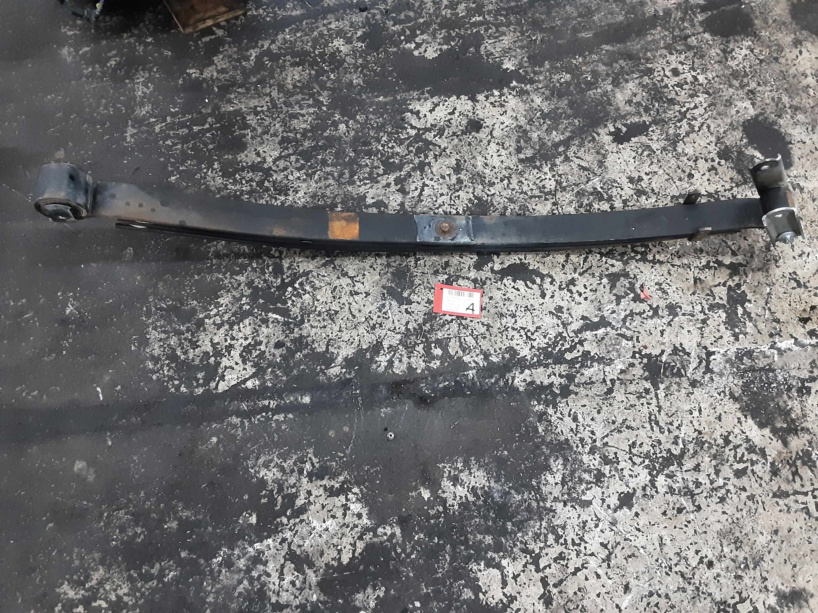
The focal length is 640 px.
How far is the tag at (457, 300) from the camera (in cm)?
115.1
